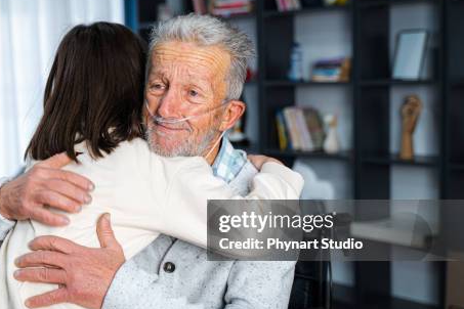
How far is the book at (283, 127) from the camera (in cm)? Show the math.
Opposite edges: (279, 110), (285, 150)
Actual size ≈ 24.7 cm
Size in the image = √((285 - 279)² + (150 - 110)²) = 40 px
Focal length ≈ 660 px
Depth = focal length · actual size / size in the image = 660 · 24.7 / 40 = 407.6 cm
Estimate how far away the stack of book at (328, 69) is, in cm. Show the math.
Opposite edges: (311, 70), (350, 69)
Actual size ≈ 22.7 cm
Size in the image = √((350 - 311)² + (70 - 69)²) = 39 px
Depth = focal length · actual size / size in the image = 660 · 22.7 / 39 = 384.2 cm
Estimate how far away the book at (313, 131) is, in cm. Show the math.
Opposite edges: (309, 106), (321, 150)
Actual size ≈ 26.8 cm
Size in the image = √((321 - 309)² + (150 - 106)²) = 46 px
Depth = focal length · actual size / size in the image = 660 · 26.8 / 46 = 384.5 cm
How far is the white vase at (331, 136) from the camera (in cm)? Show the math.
Opposite edges: (331, 113), (331, 153)
Actual size ≈ 23.6 cm
Size in the image = 153 - 113 = 40 px
Depth = focal length · actual size / size in the image = 660 · 23.6 / 40 = 389.4 cm
